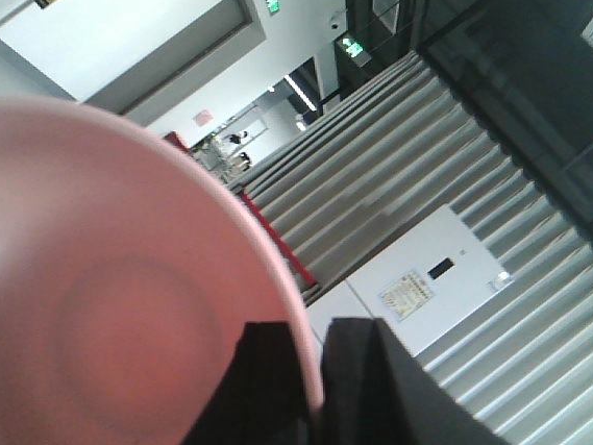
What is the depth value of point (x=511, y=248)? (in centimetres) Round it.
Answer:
355 centimetres
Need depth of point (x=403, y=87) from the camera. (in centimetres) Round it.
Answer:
402 centimetres
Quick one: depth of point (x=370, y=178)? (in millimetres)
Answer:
3848 millimetres
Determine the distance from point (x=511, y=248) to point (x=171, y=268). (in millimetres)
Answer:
3730 millimetres
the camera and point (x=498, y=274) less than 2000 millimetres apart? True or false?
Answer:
false
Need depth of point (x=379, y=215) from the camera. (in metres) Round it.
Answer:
3.77 metres
